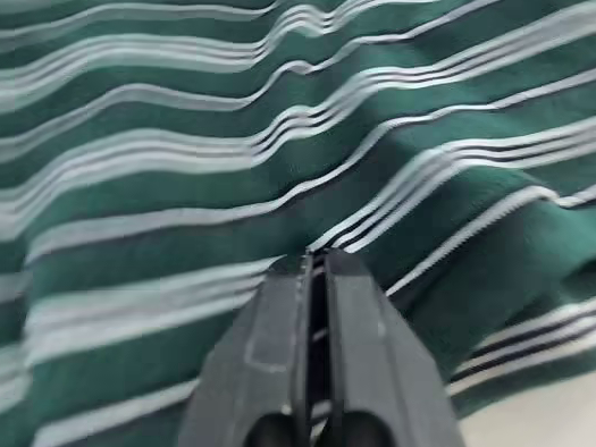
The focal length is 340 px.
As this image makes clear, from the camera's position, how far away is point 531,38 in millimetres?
111

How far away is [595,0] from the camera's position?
0.11 m

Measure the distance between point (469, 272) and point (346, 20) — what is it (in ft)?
0.31

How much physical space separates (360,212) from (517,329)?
0.156 ft

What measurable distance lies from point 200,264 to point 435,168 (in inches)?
2.62

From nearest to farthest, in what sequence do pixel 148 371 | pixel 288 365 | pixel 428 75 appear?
1. pixel 288 365
2. pixel 148 371
3. pixel 428 75

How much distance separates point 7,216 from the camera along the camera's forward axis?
10.3 cm

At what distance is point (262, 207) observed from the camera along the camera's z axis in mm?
102

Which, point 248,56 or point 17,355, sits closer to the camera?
point 17,355

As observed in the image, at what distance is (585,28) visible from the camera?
0.351 ft

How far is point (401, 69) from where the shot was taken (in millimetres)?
112

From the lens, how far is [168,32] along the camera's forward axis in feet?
0.42

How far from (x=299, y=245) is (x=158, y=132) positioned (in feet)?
0.18

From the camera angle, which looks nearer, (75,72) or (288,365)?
(288,365)

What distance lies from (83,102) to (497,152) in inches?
4.92

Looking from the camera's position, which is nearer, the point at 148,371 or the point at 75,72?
the point at 148,371

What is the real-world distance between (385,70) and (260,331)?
9.1 cm

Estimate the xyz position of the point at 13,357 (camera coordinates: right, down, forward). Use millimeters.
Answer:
(-74, 35, 89)

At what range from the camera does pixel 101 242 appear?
0.298 feet

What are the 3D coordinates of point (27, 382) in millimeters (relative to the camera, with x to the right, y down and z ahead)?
(-68, 40, 85)

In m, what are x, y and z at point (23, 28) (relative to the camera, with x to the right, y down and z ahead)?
(-0.098, -0.069, 0.130)

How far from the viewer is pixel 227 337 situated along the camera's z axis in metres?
0.06

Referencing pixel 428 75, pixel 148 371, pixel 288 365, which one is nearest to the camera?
pixel 288 365
